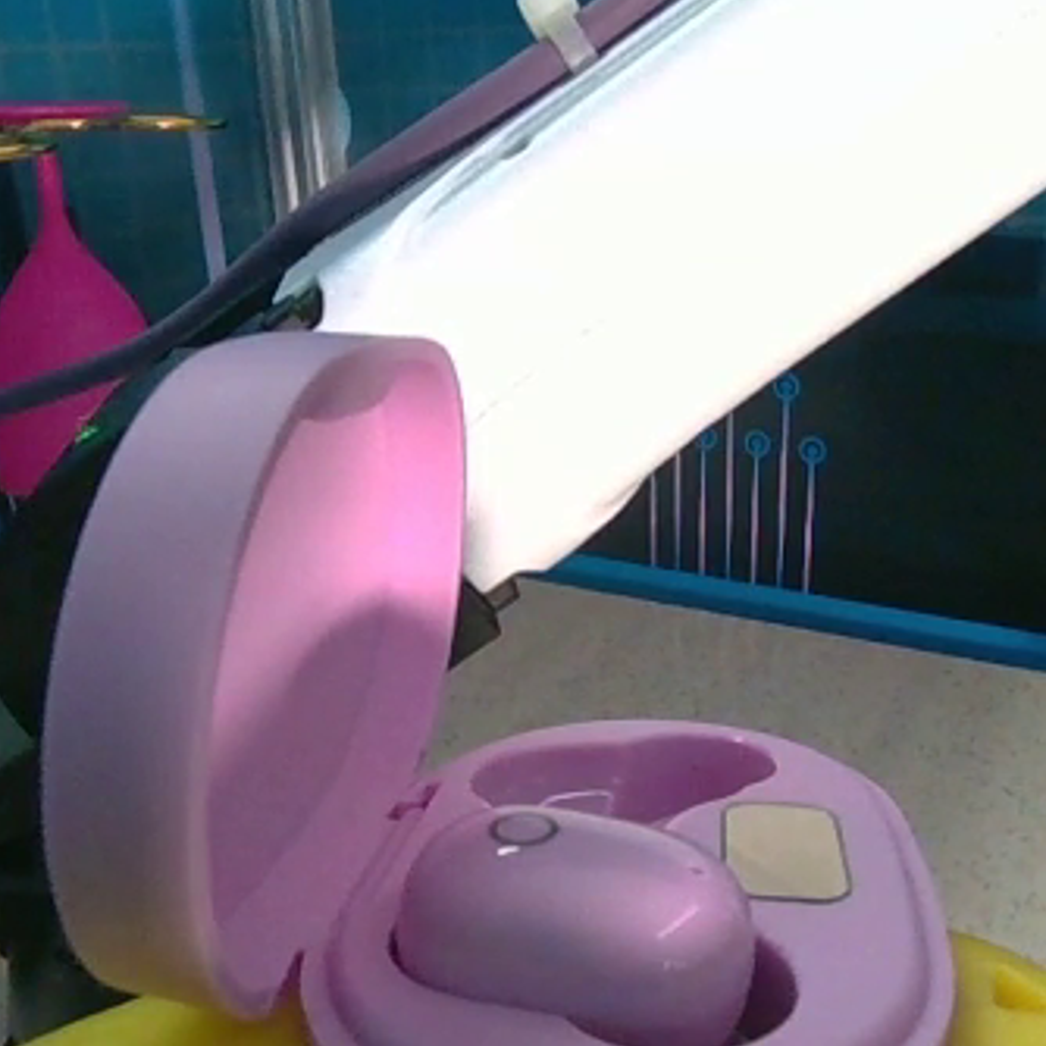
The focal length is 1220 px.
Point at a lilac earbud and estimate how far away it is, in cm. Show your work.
Position in the image: (596, 922)
Opposite edges: (410, 868), (752, 970)
Size in pixels = √((752 - 410)² + (970 - 868)²) = 357 px
Real size ≈ 2.0 cm
Distance = focal length · real size / size in pixels = 1220 · 2.0 / 357 = 6.8 cm
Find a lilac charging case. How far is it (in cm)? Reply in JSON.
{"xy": [242, 515], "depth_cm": 5.7}
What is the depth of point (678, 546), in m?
0.821
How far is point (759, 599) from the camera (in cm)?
80.1
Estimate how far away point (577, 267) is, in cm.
17.3
